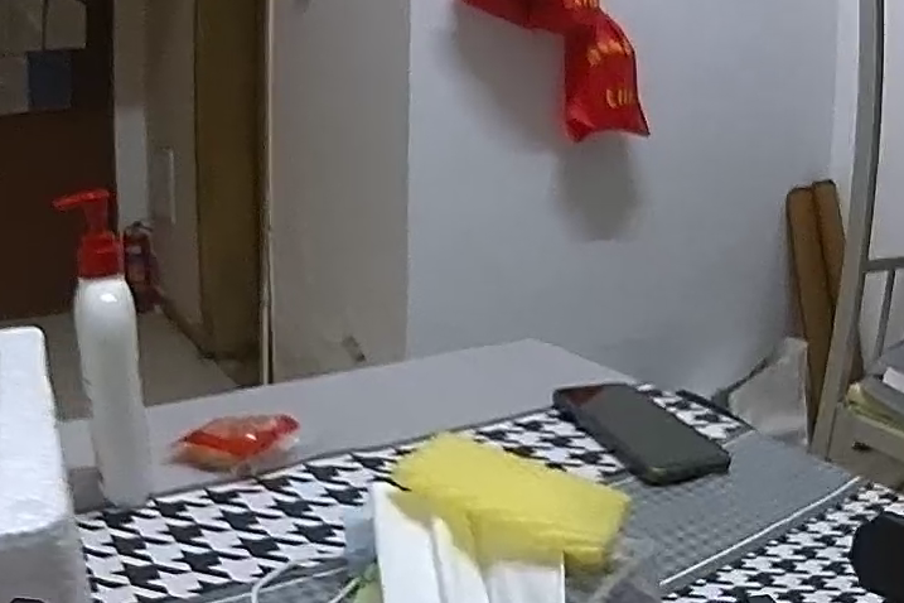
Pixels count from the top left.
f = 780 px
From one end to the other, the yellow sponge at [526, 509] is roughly 114 mm.
